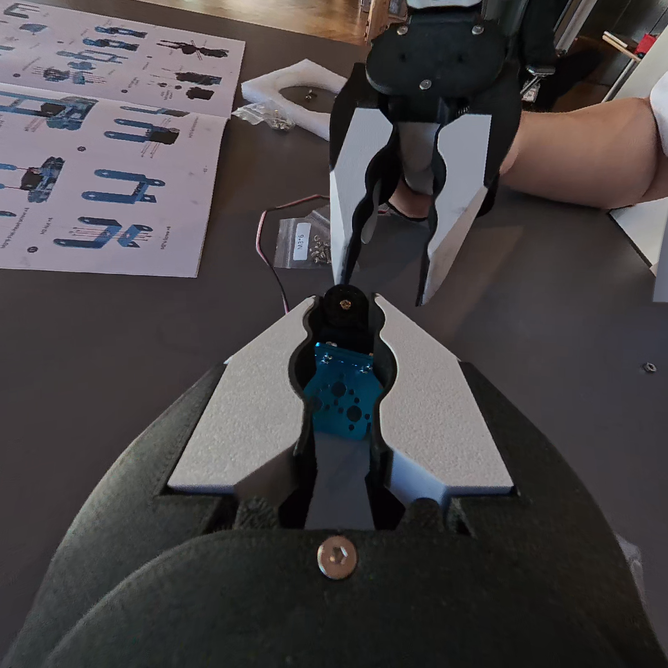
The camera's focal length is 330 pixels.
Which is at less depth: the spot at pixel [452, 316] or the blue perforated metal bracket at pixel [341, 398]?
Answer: The blue perforated metal bracket at pixel [341, 398]
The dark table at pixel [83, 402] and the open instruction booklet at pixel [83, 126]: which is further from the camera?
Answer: The open instruction booklet
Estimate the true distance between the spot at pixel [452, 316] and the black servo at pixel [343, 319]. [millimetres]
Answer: 116 millimetres
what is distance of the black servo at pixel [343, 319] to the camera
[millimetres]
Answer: 141 millimetres
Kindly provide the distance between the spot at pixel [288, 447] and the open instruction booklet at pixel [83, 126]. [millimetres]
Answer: 321 millimetres
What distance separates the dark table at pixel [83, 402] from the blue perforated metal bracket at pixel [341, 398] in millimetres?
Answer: 123 millimetres
